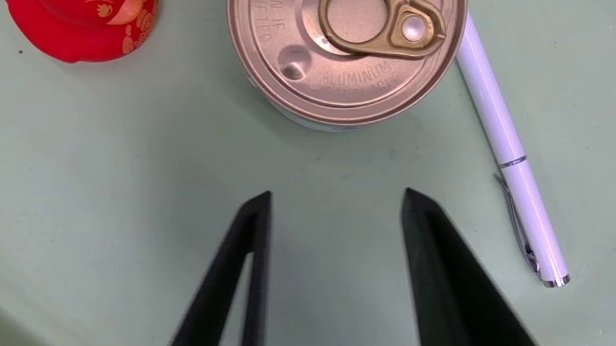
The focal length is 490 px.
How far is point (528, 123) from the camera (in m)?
0.17
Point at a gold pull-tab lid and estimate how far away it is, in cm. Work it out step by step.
Position in the image: (410, 38)
Edge pixels: (318, 9), (444, 20)
Size in pixels = √((444 − 318)² + (20 − 9)²) = 126 px
Actual size ≈ 3.5 cm
Distance = focal length × actual size ÷ size in pixels = 490 × 3.5 ÷ 126 = 13.6 cm
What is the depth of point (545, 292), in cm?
18.0
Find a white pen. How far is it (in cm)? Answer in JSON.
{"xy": [526, 207], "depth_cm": 17.1}
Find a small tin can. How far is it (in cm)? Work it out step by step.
Position in the image: (346, 23)
Edge pixels: (234, 44), (459, 44)
Size in pixels = 459 − 234 = 225 px
Actual size ≈ 6.4 cm
Distance = focal length × actual size ÷ size in pixels = 490 × 6.4 ÷ 225 = 13.9 cm
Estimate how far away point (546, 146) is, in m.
0.17
